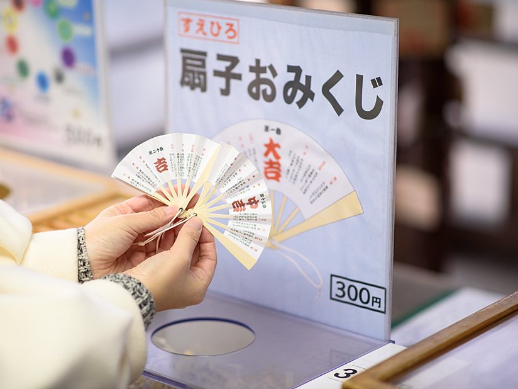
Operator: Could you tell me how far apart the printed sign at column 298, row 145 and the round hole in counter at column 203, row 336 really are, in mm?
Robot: Estimated: 200 millimetres.
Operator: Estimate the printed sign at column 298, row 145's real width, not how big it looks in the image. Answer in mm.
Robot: Around 198 millimetres across.
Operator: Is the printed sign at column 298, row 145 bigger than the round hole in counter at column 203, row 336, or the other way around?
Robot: the printed sign
